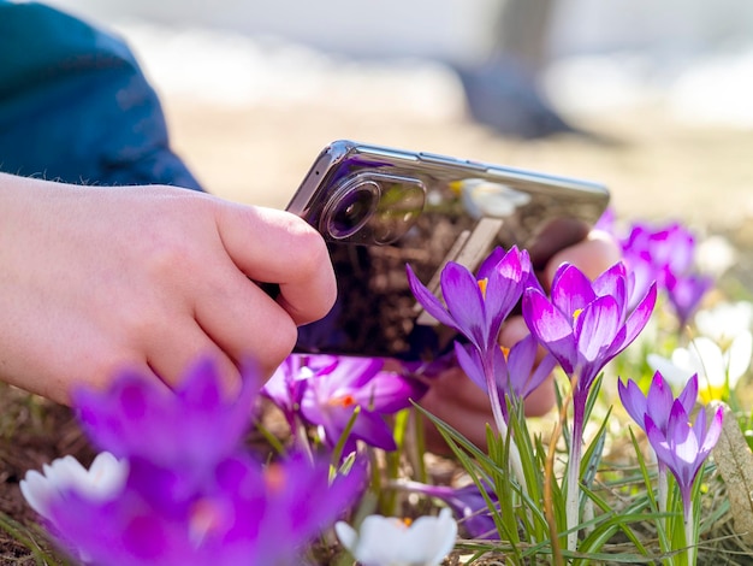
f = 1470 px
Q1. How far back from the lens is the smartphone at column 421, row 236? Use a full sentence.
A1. Seen from the camera, the smartphone at column 421, row 236 lies at a depth of 59.5 centimetres.

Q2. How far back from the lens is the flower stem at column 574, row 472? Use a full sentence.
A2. Seen from the camera, the flower stem at column 574, row 472 lies at a depth of 47.3 centimetres.

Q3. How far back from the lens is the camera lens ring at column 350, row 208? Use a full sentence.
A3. Seen from the camera, the camera lens ring at column 350, row 208 lies at a depth of 53.3 centimetres.

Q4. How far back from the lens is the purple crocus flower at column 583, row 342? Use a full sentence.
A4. Seen from the camera, the purple crocus flower at column 583, row 342 lies at a depth of 45.7 centimetres.

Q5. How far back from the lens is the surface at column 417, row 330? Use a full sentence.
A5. Seen from the camera, the surface at column 417, row 330 lies at a depth of 61.6 centimetres.

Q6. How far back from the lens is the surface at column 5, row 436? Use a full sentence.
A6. Seen from the camera, the surface at column 5, row 436 lies at a depth of 66.3 centimetres.

